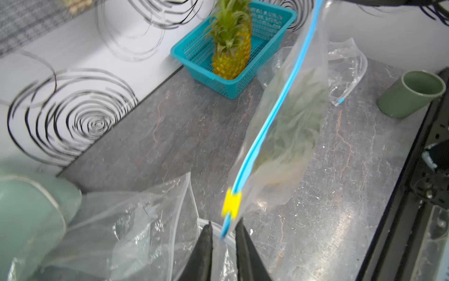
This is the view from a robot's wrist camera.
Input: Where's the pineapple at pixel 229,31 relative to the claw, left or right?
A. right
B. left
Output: A
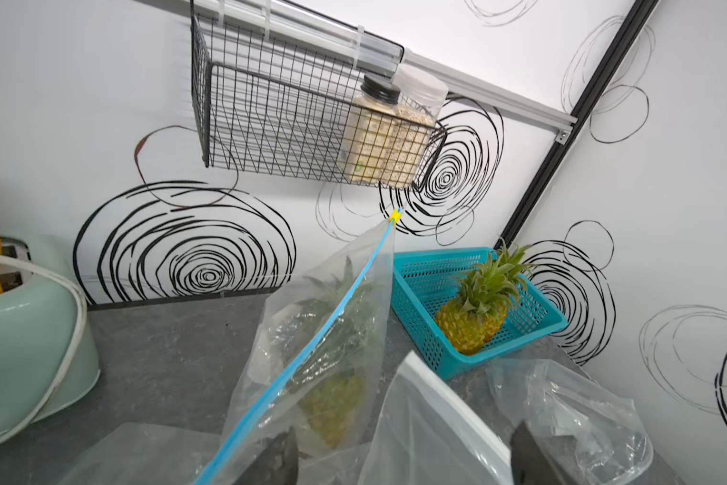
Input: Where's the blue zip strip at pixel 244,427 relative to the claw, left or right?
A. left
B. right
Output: A
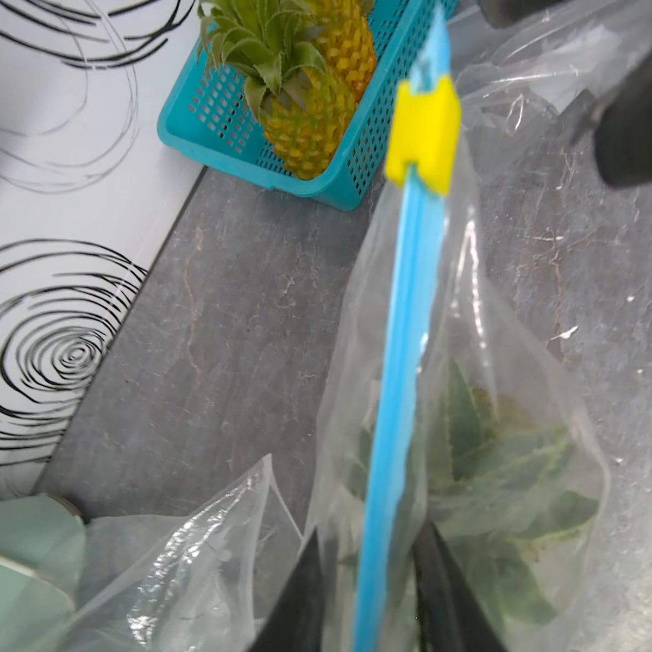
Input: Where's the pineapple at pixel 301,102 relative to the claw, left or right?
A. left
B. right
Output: A
